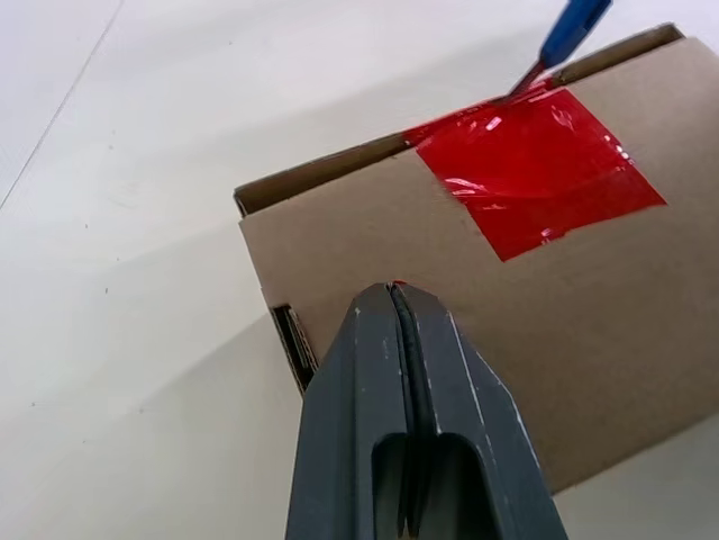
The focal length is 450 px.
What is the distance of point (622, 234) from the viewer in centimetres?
10.3

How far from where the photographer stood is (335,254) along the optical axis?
10.8 centimetres

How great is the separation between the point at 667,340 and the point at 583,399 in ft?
0.075

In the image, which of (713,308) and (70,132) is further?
(70,132)

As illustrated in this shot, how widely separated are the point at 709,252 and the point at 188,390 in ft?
0.516

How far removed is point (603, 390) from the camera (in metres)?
0.087

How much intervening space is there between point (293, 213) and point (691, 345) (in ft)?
0.306

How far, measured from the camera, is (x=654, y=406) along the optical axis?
8.5 cm

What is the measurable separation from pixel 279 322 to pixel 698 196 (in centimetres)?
10.6

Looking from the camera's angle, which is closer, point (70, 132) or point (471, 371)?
point (471, 371)

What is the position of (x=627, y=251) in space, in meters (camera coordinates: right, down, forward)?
(0.062, -0.005, 0.101)

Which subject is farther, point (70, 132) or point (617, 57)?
point (70, 132)

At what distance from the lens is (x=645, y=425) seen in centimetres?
8.4

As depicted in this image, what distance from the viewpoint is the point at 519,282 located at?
100 millimetres

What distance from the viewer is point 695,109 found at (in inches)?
4.58

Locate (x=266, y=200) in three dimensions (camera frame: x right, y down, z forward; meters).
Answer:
(-0.026, -0.020, 0.123)

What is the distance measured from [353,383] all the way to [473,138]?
8.4cm

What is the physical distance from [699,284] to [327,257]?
0.083 meters

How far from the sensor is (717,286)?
94 millimetres

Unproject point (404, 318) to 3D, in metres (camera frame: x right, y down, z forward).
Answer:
(0.008, 0.009, 0.082)

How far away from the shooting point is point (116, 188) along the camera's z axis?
207 millimetres

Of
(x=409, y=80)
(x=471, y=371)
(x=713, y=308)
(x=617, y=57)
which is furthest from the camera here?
(x=409, y=80)

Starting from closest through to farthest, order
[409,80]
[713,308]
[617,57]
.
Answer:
[713,308]
[617,57]
[409,80]
